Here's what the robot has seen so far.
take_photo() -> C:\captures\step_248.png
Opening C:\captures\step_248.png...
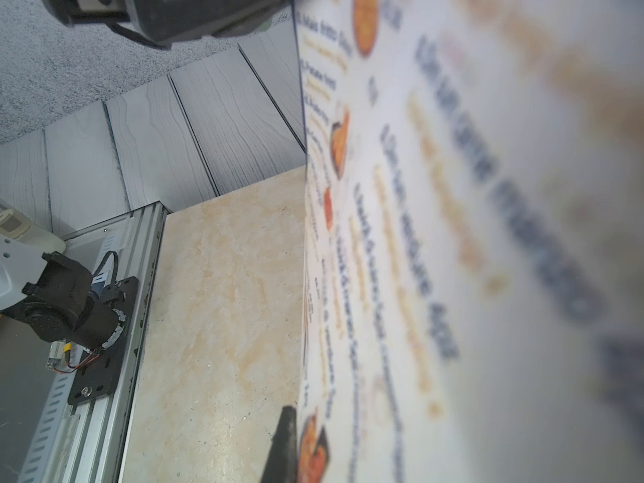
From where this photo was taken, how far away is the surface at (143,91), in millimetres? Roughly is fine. 461
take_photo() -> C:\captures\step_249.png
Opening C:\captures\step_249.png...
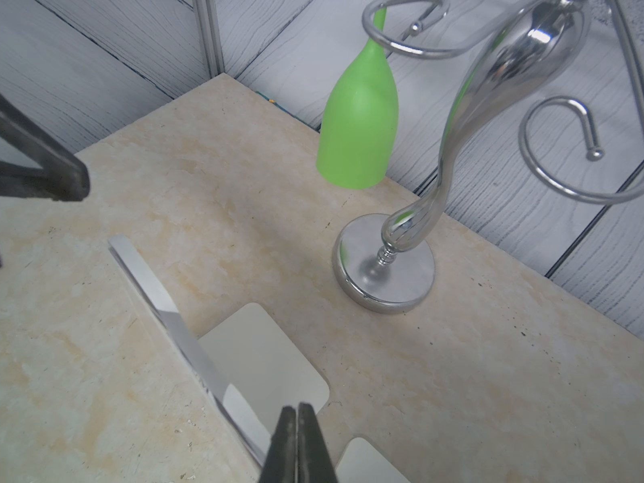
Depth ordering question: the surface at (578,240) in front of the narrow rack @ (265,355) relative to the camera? No
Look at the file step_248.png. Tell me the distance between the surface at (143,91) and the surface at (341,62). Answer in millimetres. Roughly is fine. 543
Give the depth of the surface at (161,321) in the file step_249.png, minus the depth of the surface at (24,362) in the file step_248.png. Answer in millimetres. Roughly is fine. -284
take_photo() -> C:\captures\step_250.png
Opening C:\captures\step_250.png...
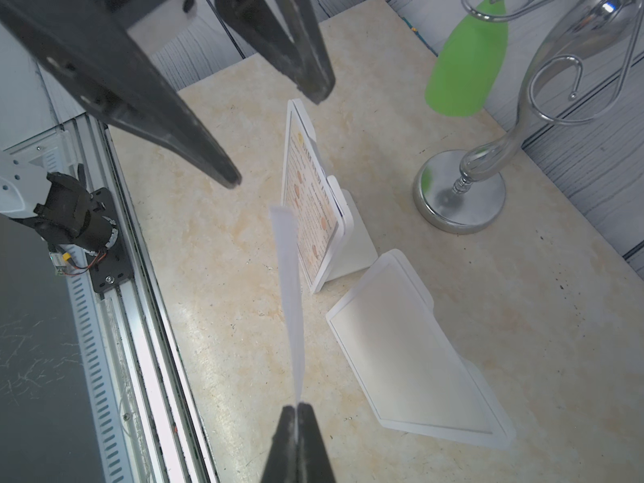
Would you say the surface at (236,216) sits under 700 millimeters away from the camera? Yes
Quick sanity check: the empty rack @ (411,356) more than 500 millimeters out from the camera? No
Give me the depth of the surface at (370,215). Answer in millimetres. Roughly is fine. 497
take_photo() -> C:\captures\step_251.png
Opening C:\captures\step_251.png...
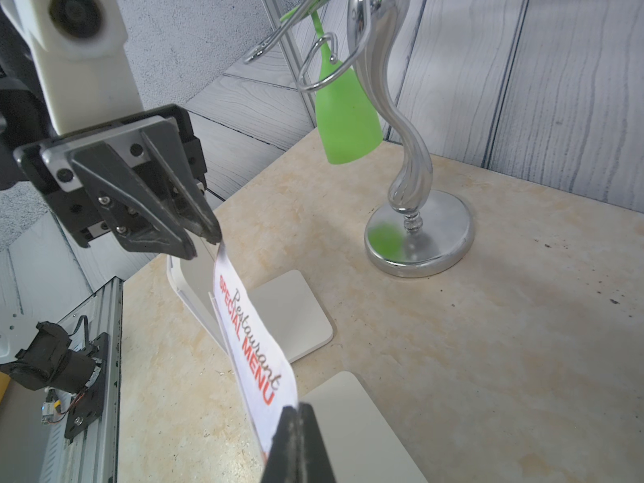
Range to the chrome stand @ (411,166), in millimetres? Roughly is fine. 332
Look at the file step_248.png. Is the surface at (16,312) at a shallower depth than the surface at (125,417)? Yes
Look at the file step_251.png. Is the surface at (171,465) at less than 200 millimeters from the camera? No
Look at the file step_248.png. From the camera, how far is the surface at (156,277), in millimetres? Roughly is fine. 478
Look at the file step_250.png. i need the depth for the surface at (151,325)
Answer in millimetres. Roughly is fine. 431
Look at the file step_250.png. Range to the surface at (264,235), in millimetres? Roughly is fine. 484
